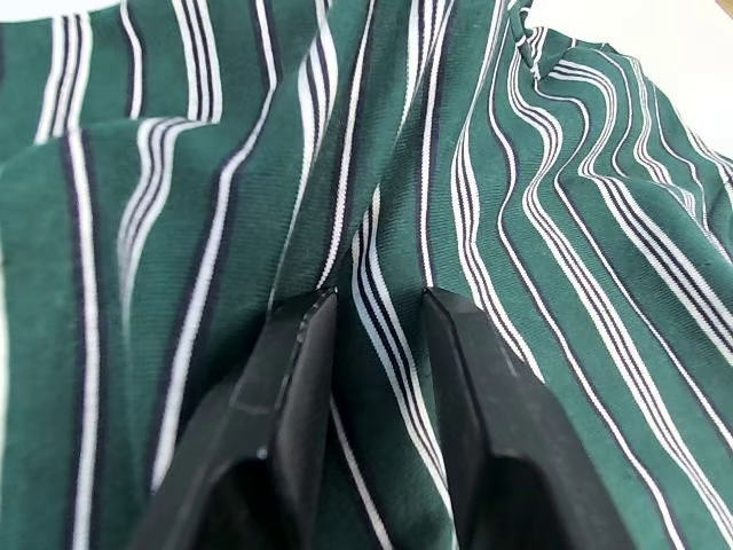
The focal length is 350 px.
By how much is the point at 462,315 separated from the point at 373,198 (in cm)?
4.4

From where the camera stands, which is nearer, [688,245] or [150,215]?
[150,215]

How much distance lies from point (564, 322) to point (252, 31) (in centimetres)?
13.2

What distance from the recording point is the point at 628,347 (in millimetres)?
117

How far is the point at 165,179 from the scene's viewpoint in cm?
7.3

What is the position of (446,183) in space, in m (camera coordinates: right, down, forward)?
(0.025, -0.035, 0.114)

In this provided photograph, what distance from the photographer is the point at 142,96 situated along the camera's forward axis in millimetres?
94

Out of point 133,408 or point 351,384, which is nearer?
point 133,408

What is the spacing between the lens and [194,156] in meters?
0.078

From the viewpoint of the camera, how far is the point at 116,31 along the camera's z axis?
0.301 ft

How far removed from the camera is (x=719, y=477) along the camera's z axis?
3.93 inches

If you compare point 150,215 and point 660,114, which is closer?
point 150,215

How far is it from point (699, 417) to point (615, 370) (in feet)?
0.093

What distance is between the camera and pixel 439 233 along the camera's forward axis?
110 millimetres

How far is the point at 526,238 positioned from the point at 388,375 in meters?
0.074

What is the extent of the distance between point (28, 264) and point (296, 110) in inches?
2.48

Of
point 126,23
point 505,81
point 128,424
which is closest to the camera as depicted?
point 128,424

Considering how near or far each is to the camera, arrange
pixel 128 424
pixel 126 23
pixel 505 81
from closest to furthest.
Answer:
pixel 128 424 < pixel 126 23 < pixel 505 81

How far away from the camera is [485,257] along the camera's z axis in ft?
0.392

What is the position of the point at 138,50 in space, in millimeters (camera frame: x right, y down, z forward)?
(-63, -66, 95)

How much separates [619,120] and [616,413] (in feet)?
0.451

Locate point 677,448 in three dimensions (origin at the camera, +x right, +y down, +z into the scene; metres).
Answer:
(0.093, 0.048, 0.104)

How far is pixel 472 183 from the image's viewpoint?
12.5cm
